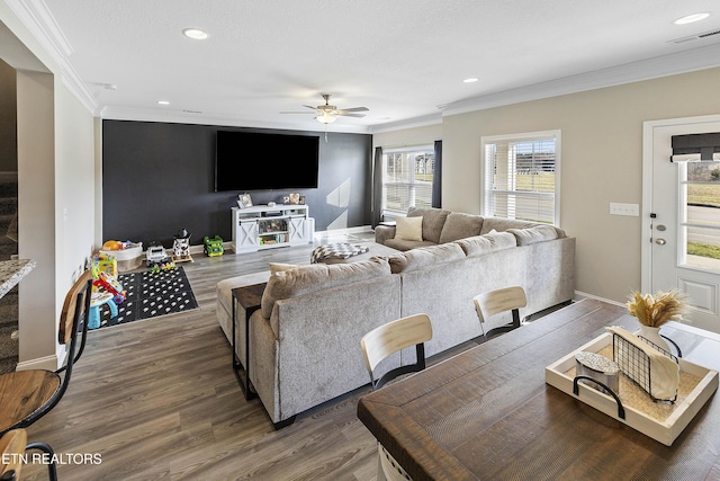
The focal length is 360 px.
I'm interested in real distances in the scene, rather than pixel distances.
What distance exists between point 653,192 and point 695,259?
745 mm

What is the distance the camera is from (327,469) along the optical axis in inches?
75.7

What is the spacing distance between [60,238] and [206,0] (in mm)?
2143

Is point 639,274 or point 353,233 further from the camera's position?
point 353,233

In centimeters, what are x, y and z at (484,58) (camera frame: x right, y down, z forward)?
(119, -175, 350)

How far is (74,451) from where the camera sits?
2.04 m

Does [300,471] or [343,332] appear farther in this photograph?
[343,332]

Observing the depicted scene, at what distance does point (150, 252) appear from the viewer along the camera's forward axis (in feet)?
19.6

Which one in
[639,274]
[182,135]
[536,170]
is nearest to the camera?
[639,274]

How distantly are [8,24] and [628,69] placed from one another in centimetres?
510

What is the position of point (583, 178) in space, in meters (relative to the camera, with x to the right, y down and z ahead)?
(2.64, -0.73, 4.32)

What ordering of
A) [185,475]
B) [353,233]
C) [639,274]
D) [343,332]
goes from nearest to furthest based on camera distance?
[185,475], [343,332], [639,274], [353,233]

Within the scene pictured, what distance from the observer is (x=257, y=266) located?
612 cm

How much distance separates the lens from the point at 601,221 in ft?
13.7

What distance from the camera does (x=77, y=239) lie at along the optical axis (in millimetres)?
4227

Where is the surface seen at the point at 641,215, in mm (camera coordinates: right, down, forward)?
(2944, -259, 3811)

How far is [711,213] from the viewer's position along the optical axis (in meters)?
3.33

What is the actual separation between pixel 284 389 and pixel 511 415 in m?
1.45

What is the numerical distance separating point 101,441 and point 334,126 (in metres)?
7.19

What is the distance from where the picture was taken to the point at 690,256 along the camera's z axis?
138 inches

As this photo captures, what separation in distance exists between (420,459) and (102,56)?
430cm

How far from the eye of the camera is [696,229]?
3436mm

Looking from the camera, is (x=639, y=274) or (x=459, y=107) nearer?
(x=639, y=274)
